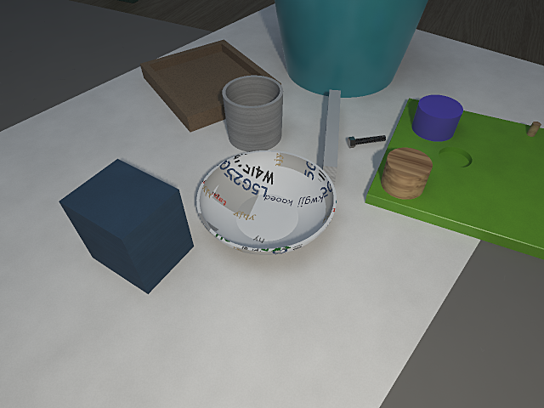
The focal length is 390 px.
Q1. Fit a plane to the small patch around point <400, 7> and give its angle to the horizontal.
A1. 83°.

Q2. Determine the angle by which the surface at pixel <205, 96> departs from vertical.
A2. 90°.

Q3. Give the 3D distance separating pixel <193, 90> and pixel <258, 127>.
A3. 13 cm.

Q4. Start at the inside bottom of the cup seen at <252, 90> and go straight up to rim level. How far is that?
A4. 5 cm.

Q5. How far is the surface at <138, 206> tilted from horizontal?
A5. 0°.

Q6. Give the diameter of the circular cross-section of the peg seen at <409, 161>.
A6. 3 cm.

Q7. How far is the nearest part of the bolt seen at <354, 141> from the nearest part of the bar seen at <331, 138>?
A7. 1 cm.

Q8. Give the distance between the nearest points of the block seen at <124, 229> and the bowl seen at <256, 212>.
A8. 1 cm.

